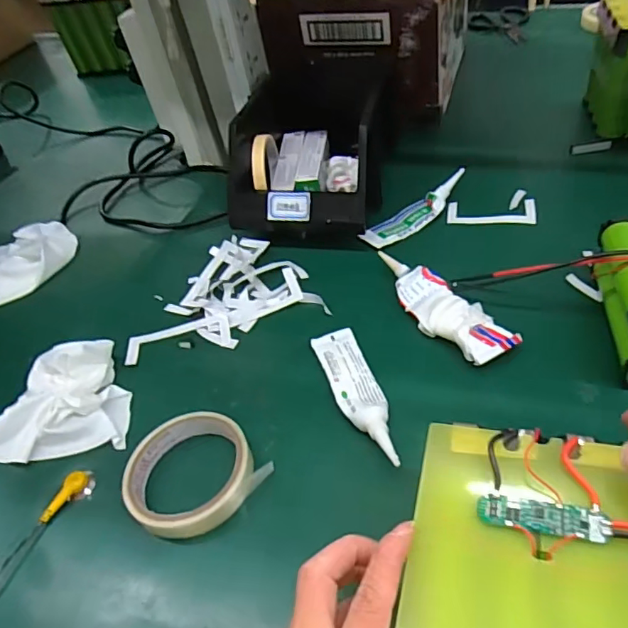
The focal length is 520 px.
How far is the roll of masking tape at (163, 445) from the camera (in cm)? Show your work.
Edges: (238, 424), (139, 524)
Physical size ~ 10.6 cm
Apparent size = sqrt((238 - 139)**2 + (524 - 424)**2) = 141 px
Distance = focal length * physical size / apparent size = 520 * 10.6 / 141 = 39.1 cm
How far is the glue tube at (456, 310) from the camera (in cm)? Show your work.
Edges: (378, 251), (516, 346)
Physical size ~ 15.8 cm
Apparent size = sqrt((516 - 378)**2 + (346 - 251)**2) = 168 px
Distance = focal length * physical size / apparent size = 520 * 15.8 / 168 = 48.9 cm
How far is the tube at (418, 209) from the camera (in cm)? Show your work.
Edges: (361, 240), (465, 171)
Physical size ~ 14.6 cm
Apparent size = sqrt((465 - 361)**2 + (240 - 171)**2) = 125 px
Distance = focal length * physical size / apparent size = 520 * 14.6 / 125 = 60.7 cm
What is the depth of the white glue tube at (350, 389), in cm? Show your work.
Edges: (329, 333), (396, 467)
Physical size ~ 12.5 cm
Apparent size = sqrt((396 - 329)**2 + (467 - 333)**2) = 150 px
Distance = focal length * physical size / apparent size = 520 * 12.5 / 150 = 43.3 cm
